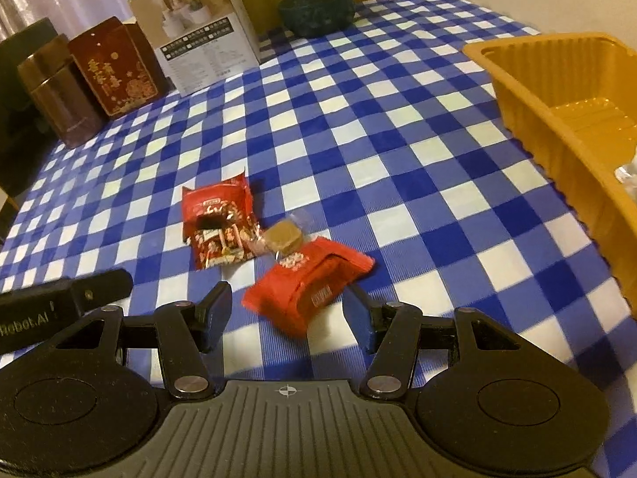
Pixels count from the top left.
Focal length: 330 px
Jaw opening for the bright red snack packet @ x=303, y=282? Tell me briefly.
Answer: Probably around 3.6 cm.
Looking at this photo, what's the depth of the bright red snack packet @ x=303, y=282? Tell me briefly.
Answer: 17.3 cm, roughly.
